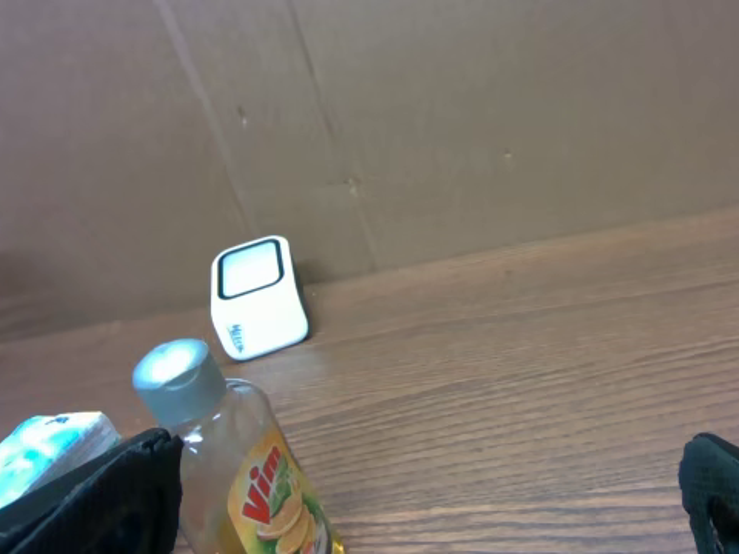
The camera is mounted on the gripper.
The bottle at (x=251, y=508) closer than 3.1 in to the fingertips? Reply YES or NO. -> NO
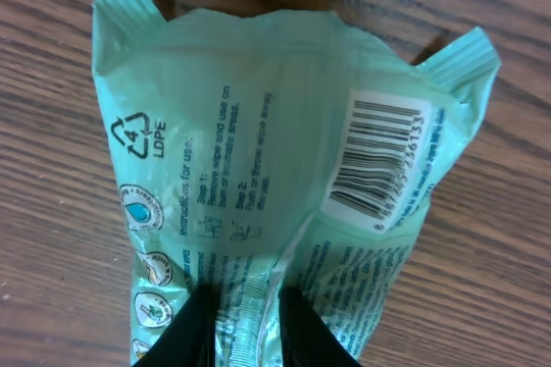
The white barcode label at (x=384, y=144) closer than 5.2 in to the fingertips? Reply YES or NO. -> YES
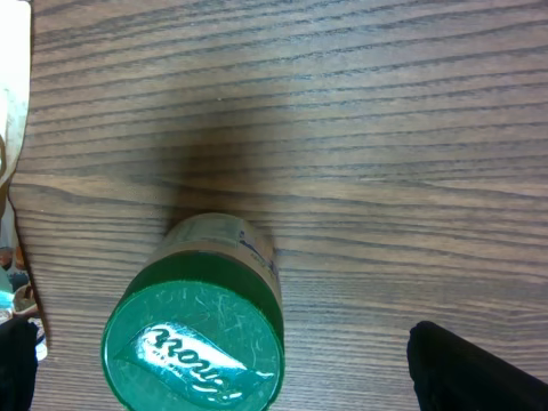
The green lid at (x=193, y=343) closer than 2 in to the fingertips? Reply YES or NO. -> YES
